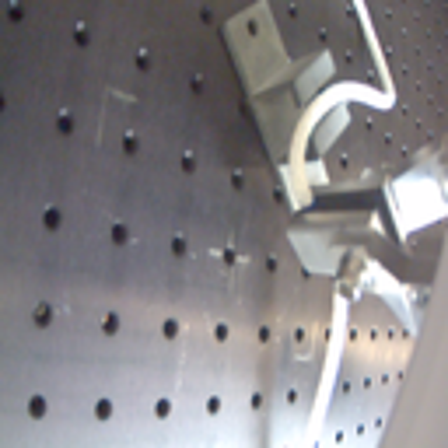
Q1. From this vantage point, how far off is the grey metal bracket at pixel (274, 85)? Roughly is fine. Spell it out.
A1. One hundred forty-six millimetres.

